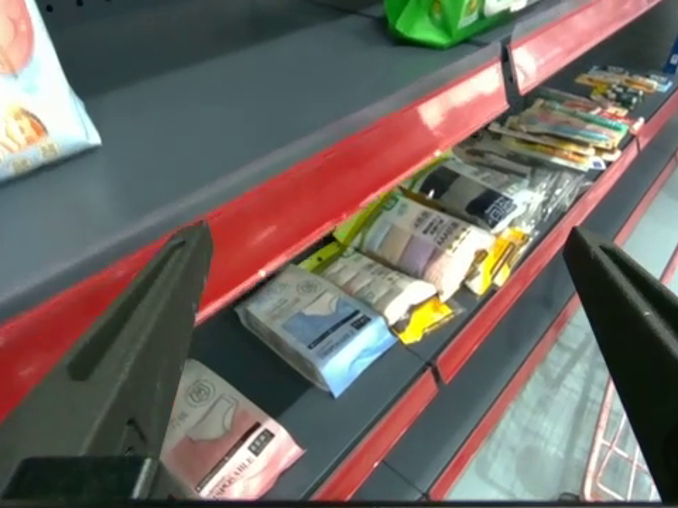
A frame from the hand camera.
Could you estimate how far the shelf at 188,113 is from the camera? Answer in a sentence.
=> Along the camera's viewing axis, the shelf at 188,113 is 27.5 cm out.
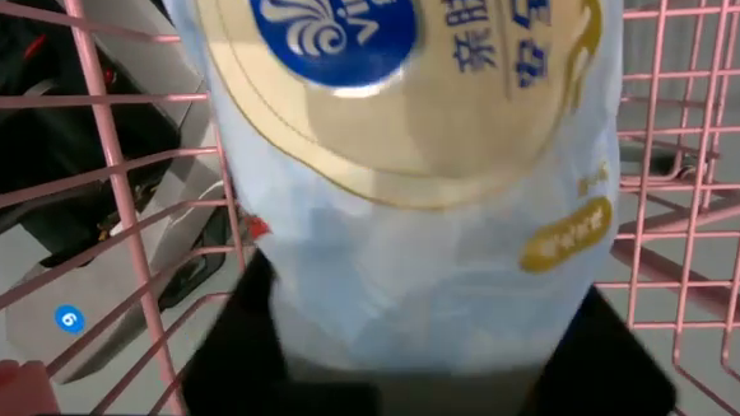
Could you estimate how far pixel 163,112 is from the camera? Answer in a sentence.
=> Along the camera's viewing axis, pixel 163,112 is 56.9 cm out.
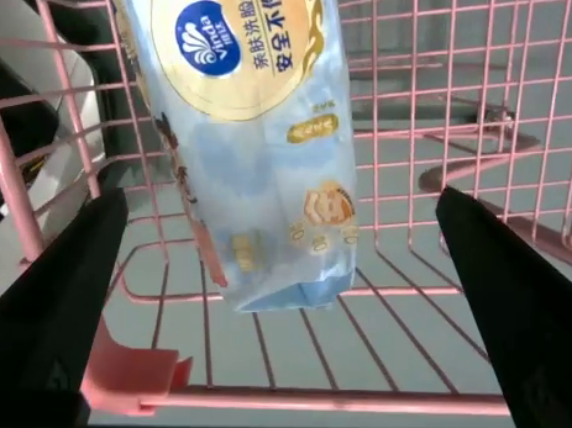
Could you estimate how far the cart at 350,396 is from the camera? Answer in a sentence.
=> Along the camera's viewing axis, the cart at 350,396 is 18.9 cm out.
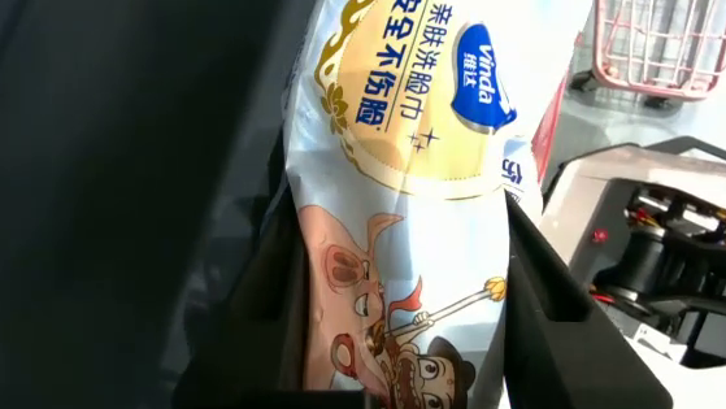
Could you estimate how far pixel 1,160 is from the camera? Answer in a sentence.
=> Along the camera's viewing axis, pixel 1,160 is 24.7 cm out.
